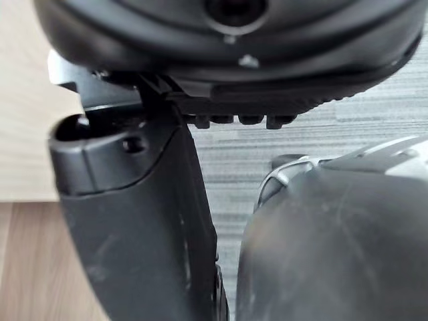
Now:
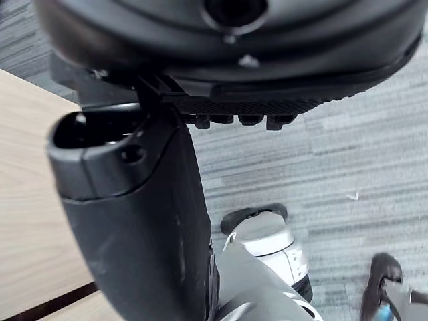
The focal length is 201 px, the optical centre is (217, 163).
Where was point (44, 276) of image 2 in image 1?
[46, 172]
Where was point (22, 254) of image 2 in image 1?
[27, 138]
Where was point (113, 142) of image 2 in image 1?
on the gripper
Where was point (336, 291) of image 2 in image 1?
hidden
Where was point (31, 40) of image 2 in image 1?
out of view
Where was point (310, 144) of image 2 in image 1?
[335, 108]
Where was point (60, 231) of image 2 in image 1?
hidden
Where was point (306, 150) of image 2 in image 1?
[330, 113]
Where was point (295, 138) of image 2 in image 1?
hidden
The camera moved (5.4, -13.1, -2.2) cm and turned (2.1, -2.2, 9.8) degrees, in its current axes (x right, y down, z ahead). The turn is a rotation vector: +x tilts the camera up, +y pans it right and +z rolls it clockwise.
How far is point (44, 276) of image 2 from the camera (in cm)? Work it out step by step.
In image 1: (46, 172)
Lens distortion: small
With the camera's turn undone = (46, 172) rotated by (-2.1, 2.2, -9.8) degrees = (63, 207)
Parallax in y = 207 - 276 = -69 px
Pixels from centre = 207 - 163 = 44 px
Depth = (focal length · move down - pixels from centre · move ahead) / parallax = (201 · (-13.1) - 44 · (-2.2)) / (-69) = (-2633.1 - (-96.8)) / (-69) = -2536.3 / (-69) = 36.8 cm
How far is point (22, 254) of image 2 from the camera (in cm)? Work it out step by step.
In image 1: (27, 138)
Lens distortion: too large to triangulate
Depth ≈ 33.3 cm
